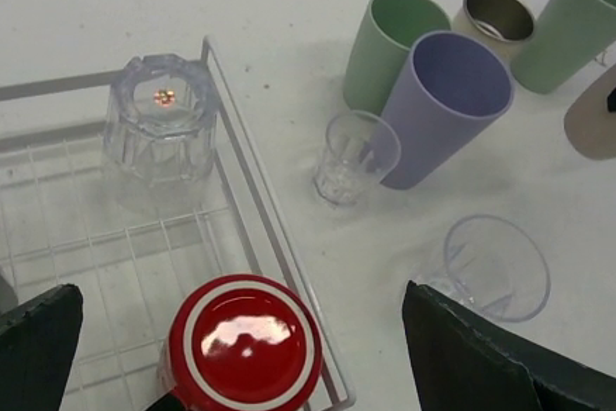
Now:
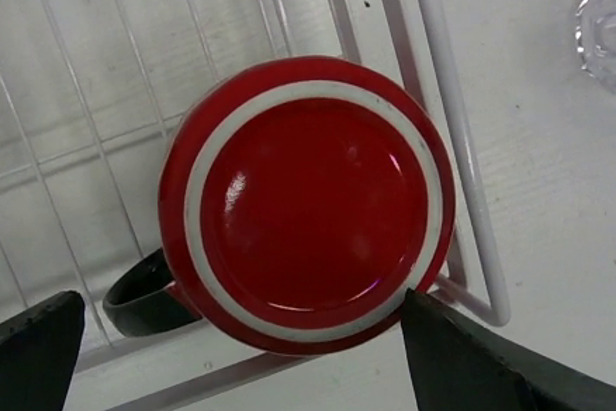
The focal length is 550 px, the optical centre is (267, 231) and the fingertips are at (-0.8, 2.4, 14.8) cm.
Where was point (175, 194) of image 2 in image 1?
[178, 335]
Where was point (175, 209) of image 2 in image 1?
[179, 342]
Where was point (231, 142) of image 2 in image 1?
[204, 310]
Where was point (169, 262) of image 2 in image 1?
[174, 373]
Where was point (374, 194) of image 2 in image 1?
[278, 337]
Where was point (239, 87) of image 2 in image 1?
[207, 286]
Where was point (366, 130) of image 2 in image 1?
[271, 305]
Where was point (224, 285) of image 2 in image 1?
[204, 381]
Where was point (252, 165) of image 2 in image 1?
[215, 322]
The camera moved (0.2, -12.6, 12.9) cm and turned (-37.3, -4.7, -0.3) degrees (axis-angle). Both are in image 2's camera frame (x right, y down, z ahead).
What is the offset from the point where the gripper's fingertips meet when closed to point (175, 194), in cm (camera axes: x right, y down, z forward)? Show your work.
Match in image 1: (178, 335)
Lens distortion: small
Corrected for the turn = (178, 335) rotated by (37.3, 4.7, 0.3) degrees = (219, -44)
Parallax in y = -44 − 194 = -238 px
Pixels from centre = -44 − 231 = -275 px
Depth = (focal length × move down − pixels from centre × move ahead) / parallax = (550 × (-12.6) − (-275) × 12.9) / (-238) = (-6930 − (-3547.5)) / (-238) = -3382.5 / (-238) = 14.2 cm
Right of the camera = (x − centre x) × depth / focal length = (175 − 267) × 14.2 / 550 = -2.4 cm
Down from the camera = (y − centre y) × depth / focal length = (194 − 231) × 14.2 / 550 = -1.0 cm
From the fingertips = (right, down, depth) − fingertips = (-2.4, -1.0, 14.2) − (-0.8, 2.4, 14.8) = (-1.6, -3.4, -0.6) cm
Between the fingers? no
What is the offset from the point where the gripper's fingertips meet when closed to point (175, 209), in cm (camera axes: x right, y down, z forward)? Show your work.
Match in image 1: (179, 342)
Lens distortion: small
Corrected for the turn = (179, 342) rotated by (37.3, 4.7, 0.3) degrees = (221, -36)
Parallax in y = -36 − 209 = -245 px
Pixels from centre = -36 − 231 = -267 px
Depth = (focal length × move down − pixels from centre × move ahead) / parallax = (550 × (-12.6) − (-267) × 12.9) / (-245) = (-6930 − (-3444.3)) / (-245) = -3485.7 / (-245) = 14.2 cm
Right of the camera = (x − centre x) × depth / focal length = (175 − 267) × 14.2 / 550 = -2.4 cm
Down from the camera = (y − centre y) × depth / focal length = (209 − 231) × 14.2 / 550 = -0.6 cm
From the fingertips = (right, down, depth) − fingertips = (-2.4, -0.6, 14.2) − (-0.8, 2.4, 14.8) = (-1.6, -3.0, -0.6) cm
Between the fingers? no
